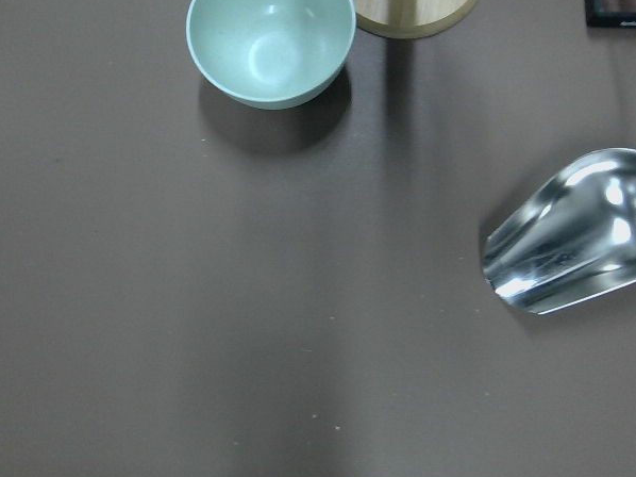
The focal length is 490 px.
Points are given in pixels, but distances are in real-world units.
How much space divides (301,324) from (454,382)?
12.6 centimetres

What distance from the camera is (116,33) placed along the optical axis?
45.1cm

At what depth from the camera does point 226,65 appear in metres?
0.40

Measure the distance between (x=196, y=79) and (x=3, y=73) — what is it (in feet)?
0.60

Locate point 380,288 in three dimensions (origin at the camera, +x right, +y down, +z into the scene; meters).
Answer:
(0.050, 0.039, 0.392)

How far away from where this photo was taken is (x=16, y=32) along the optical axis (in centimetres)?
45.9

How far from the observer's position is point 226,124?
1.400 ft

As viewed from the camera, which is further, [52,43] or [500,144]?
[52,43]

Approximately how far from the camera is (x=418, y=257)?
394mm

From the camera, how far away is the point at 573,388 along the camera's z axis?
0.37 meters

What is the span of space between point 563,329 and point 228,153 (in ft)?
1.00

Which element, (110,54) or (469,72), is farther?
(110,54)

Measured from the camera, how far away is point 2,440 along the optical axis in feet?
1.30

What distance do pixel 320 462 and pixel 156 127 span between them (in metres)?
0.31

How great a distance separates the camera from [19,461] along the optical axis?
391mm

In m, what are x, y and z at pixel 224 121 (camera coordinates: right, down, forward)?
(-0.081, -0.101, 0.427)

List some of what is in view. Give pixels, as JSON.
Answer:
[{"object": "metal scoop", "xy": [581, 234]}]

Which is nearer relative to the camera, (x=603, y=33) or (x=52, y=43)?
(x=603, y=33)
